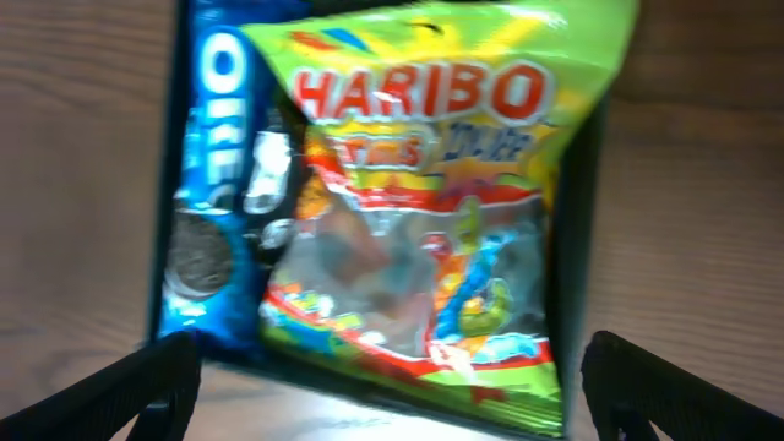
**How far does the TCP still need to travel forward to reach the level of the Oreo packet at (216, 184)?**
99 mm

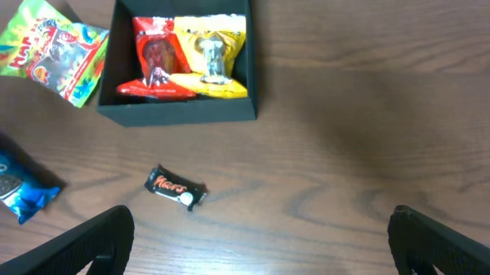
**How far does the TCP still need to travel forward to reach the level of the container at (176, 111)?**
256 mm

